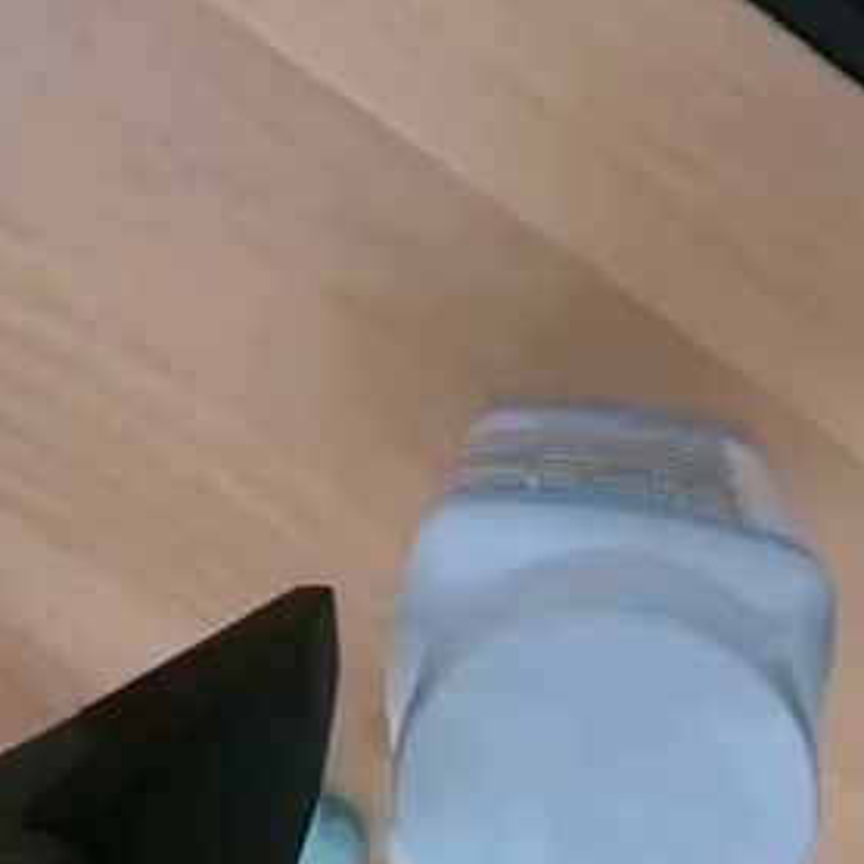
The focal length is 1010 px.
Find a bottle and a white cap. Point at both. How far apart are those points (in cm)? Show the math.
Bottle: at (620, 601), depth: about 8.8 cm
White cap: at (604, 756), depth: about 8.7 cm
Gap across the image: about 1.3 cm
Depth gap = 8.8 - 8.7 = 0.1 cm
Straight-line distance = sqrt(gap across the image^2 + depth gap^2) = sqrt(1.3^2 + 0.1^2) = 1.3 cm
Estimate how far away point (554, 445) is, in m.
0.131
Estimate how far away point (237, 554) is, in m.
0.175
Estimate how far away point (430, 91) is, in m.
0.153
